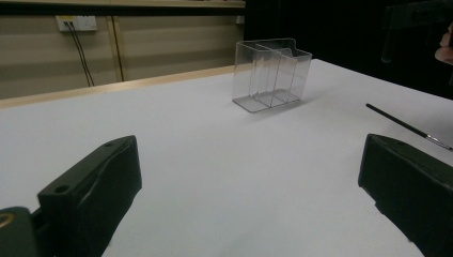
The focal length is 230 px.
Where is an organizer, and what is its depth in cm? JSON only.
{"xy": [270, 64], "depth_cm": 34.9}
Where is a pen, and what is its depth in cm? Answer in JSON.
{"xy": [416, 131], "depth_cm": 36.3}
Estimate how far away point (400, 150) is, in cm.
6.8
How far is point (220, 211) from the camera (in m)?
0.211
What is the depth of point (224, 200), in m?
0.222
